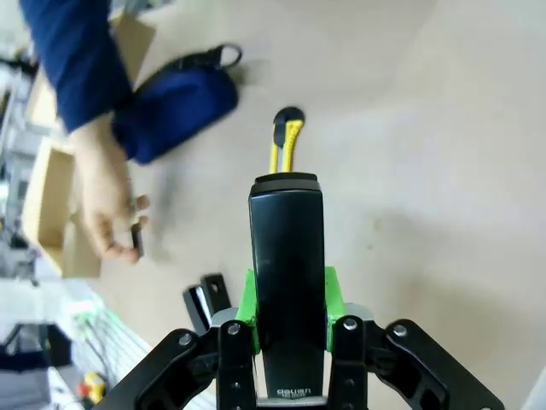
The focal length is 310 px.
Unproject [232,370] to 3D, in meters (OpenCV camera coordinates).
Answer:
(-0.012, 0.048, 0.086)

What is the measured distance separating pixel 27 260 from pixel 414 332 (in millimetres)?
2630

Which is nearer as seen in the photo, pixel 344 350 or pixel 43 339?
pixel 344 350

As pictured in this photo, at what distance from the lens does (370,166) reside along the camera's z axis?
29.7cm

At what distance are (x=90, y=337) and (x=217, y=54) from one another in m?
0.837

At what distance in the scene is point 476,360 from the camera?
0.746 ft

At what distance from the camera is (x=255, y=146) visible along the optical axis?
368 millimetres

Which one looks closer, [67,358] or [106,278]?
[106,278]

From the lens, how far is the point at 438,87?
0.264 meters

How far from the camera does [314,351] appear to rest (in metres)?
0.121

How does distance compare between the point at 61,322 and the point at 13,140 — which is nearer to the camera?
the point at 61,322

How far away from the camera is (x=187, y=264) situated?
0.413 m

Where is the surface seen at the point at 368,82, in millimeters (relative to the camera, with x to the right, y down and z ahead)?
(102, -137, 302)

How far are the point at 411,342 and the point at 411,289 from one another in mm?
199

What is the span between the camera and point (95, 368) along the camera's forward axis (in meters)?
0.794

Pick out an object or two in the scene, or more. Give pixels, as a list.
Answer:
- black-and-white marker (137, 242)

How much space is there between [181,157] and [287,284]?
36.2cm

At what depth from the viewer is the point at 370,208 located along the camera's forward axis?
0.965 feet
